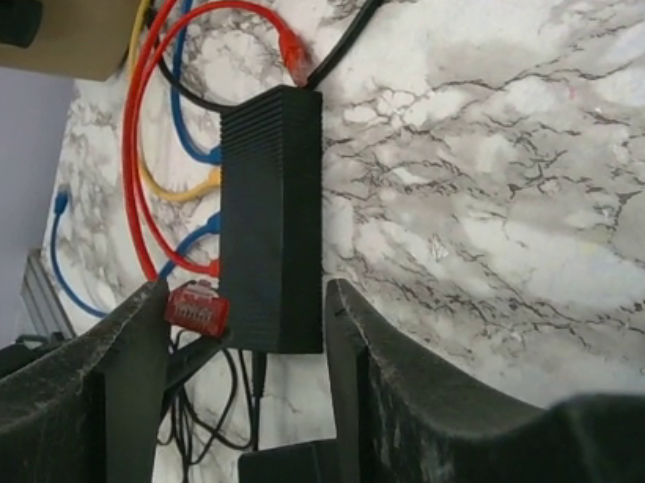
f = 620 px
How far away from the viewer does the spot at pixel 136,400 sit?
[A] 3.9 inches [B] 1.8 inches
A
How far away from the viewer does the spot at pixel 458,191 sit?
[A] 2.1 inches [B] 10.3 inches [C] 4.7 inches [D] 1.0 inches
B
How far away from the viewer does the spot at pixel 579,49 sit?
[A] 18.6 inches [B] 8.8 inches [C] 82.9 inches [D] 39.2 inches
B
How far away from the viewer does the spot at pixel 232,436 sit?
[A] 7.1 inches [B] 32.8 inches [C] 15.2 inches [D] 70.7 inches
C
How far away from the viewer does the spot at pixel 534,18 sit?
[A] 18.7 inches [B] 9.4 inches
B
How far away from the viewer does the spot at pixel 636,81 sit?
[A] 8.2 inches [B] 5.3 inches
A
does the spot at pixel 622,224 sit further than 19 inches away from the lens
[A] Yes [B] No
B
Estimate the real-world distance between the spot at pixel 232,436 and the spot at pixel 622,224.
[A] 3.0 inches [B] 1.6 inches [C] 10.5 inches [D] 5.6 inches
C
